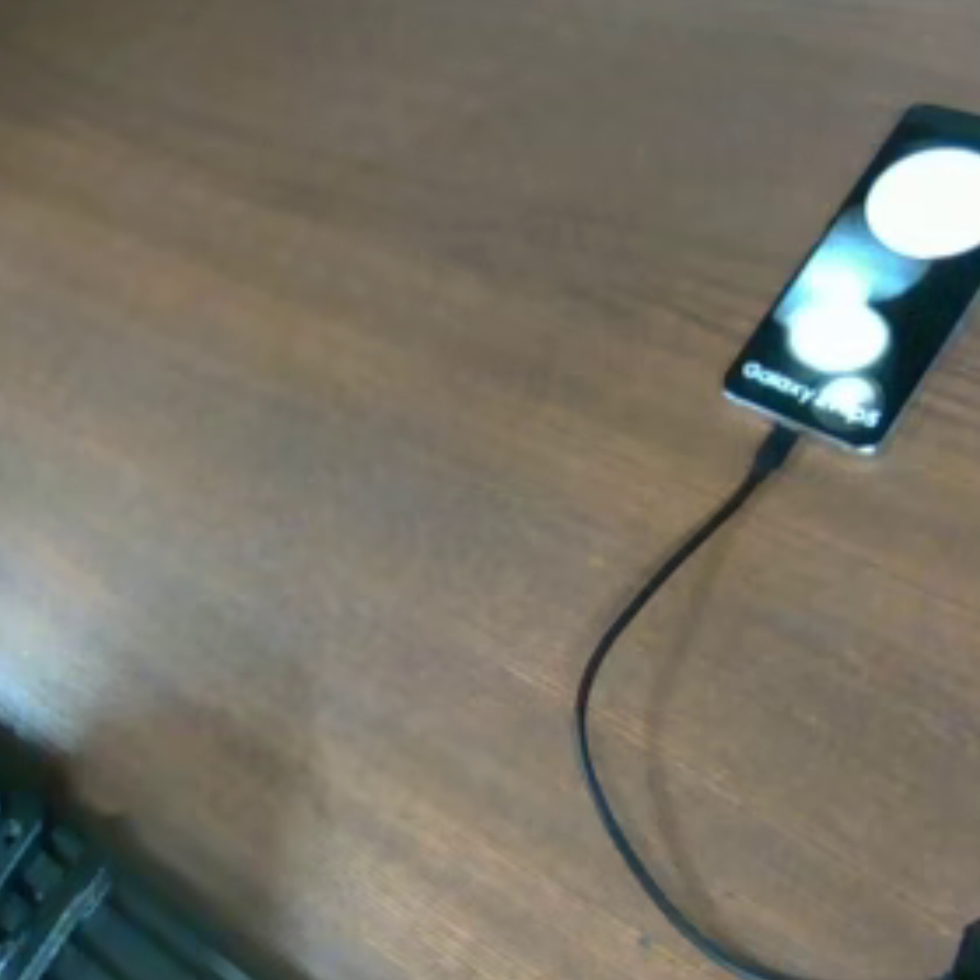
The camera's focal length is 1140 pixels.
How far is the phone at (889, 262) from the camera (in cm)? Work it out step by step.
Real span ≈ 7.0 cm
Edges: (830, 224), (964, 312)
Span in the image = √((964 − 830)² + (312 − 224)²) = 160 px
Depth = focal length × real span / span in the image = 1140 × 7.0 / 160 = 49.9 cm
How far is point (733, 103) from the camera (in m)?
0.547
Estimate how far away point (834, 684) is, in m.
0.418
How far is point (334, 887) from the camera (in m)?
0.453
